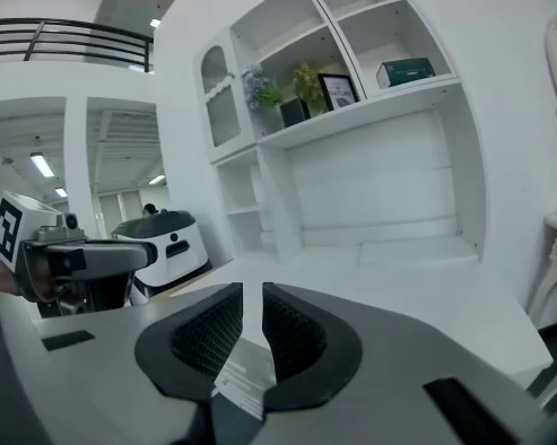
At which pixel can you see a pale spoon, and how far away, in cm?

no pale spoon in this image

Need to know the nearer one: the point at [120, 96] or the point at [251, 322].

the point at [251, 322]

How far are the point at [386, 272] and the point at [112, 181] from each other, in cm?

~672.3 centimeters

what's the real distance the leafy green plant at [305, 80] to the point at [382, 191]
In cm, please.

~54.7 centimeters

